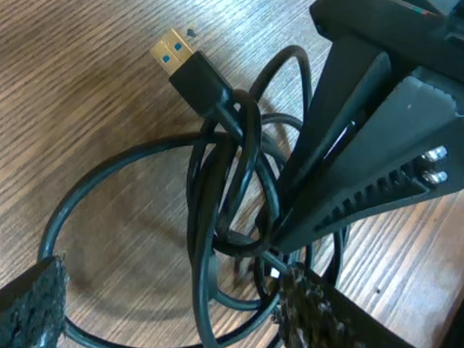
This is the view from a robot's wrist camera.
Question: Which way and how far, horizontally and vertically, to line the fingers up with the USB plug?
[A] right 0.2 cm, down 4.0 cm
[B] right 0.2 cm, up 4.0 cm
Answer: [B]

Question: Distance the end effector must still advance to come level with the USB plug?
[A] 6.3 cm
[B] 3.0 cm
Answer: [A]

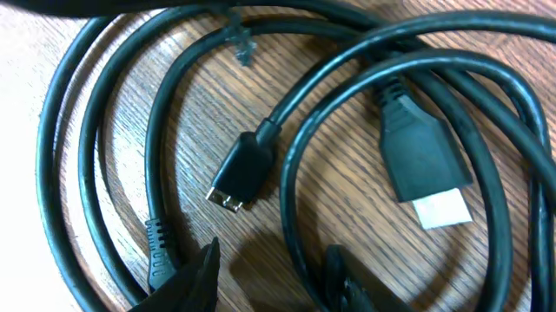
Question: Which way and how far, horizontally and vertically, to line the fingers up with the wide flat plug at pixel (x=426, y=165)?
[A] right 4.6 cm, down 3.3 cm
[B] right 4.6 cm, up 3.3 cm
[C] left 4.6 cm, up 3.3 cm
[D] left 4.6 cm, down 3.3 cm
Answer: [B]

Question: Distance the end effector must still advance to come level with the small silver-tipped plug at pixel (x=237, y=177)?
[A] 1.2 cm
[B] 4.8 cm
[C] 9.6 cm
[D] 2.4 cm
Answer: [A]

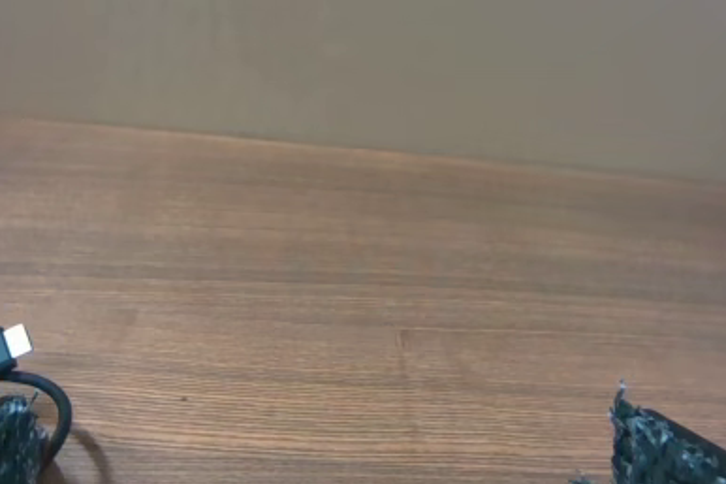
Question: Distance the end effector must still advance to come level with the plug at pixel (x=14, y=339)?
[A] 16.2 cm
[B] 11.2 cm
[C] 7.7 cm
Answer: [A]

